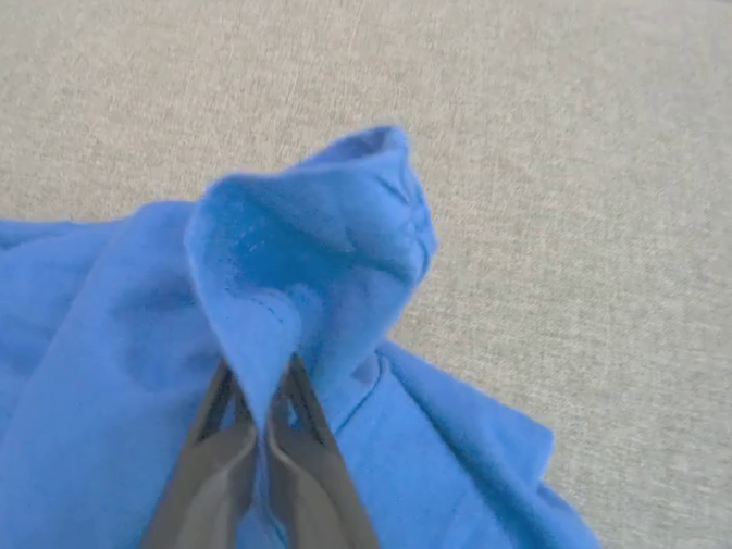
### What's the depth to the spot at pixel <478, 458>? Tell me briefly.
About 14.2 centimeters from the camera.

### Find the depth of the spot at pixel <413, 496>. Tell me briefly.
About 13.4 centimeters.

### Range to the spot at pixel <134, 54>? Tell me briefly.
21.7 centimeters or so.

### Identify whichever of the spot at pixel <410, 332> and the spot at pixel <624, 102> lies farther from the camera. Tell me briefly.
It would be the spot at pixel <624, 102>.

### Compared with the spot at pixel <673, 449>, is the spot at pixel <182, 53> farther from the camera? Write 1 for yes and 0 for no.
1

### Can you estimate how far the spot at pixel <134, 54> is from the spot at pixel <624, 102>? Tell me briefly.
Just about 19.8 centimeters.

